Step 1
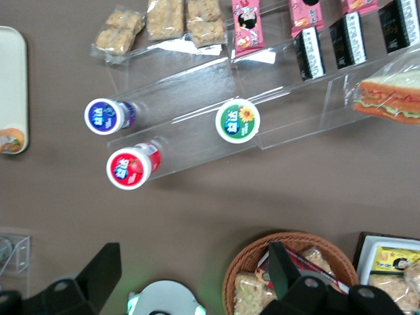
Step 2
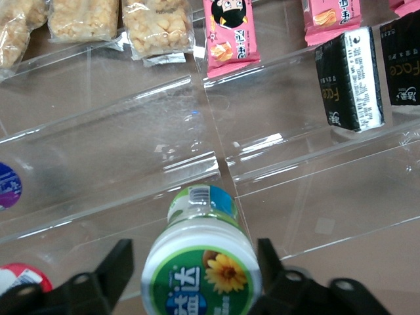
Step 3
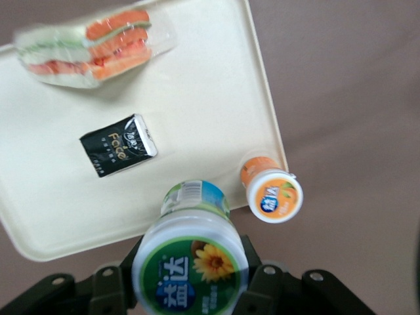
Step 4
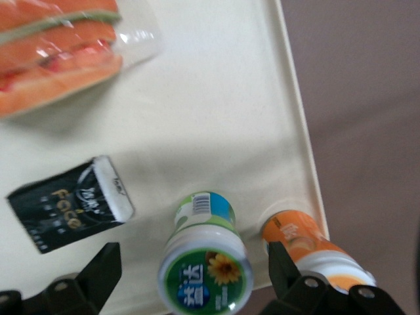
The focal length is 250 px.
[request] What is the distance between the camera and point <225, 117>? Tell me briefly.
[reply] 20.2 centimetres from the camera.
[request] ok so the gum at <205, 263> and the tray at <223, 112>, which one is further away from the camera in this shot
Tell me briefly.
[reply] The tray is deeper.
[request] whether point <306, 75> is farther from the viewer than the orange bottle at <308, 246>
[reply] Yes.
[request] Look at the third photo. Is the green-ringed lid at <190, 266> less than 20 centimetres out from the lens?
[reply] Yes.
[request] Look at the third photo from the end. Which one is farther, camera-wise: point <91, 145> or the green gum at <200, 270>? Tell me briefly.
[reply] Point <91, 145>.
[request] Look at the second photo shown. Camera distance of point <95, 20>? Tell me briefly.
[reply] Somewhere near 25.6 centimetres.
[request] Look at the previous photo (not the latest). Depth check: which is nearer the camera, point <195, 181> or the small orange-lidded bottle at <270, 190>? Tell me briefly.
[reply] The closer one is point <195, 181>.
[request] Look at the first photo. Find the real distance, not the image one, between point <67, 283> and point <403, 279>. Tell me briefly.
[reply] Straight line: 67.3 centimetres.
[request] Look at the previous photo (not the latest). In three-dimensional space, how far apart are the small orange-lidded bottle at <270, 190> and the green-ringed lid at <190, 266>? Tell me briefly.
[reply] Estimated: 15.4 centimetres.
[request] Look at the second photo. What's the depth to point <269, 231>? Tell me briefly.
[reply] Point <269, 231> sits about 35.8 centimetres away.
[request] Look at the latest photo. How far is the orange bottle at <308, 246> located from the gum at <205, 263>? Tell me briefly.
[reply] Straight line: 7.7 centimetres.
